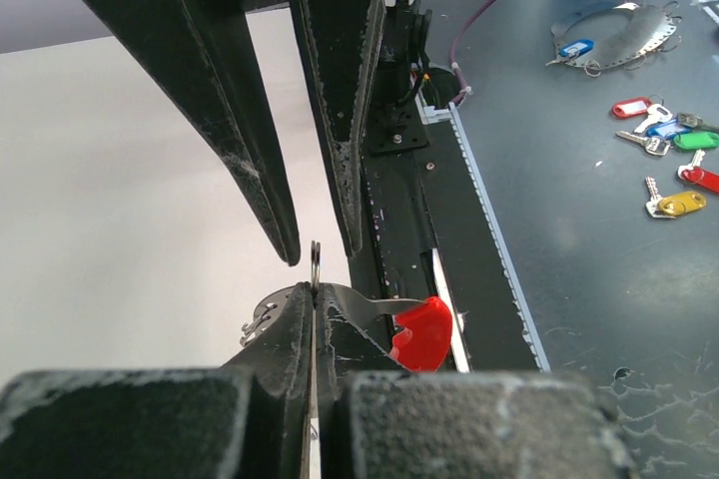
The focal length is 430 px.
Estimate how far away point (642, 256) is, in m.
0.419
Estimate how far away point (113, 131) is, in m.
0.593
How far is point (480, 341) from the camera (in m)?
0.395
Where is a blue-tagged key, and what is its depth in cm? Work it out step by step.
Pixel: (665, 130)
Edge pixels: (649, 136), (682, 124)
Apparent size = sqrt((682 - 649)^2 + (136 - 124)^2) = 35 px
Real size: about 4.1 cm
Depth = focal length * real size / apparent size = 430 * 4.1 / 35 = 50.4 cm
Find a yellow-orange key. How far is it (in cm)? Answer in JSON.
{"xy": [686, 202], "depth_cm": 43.9}
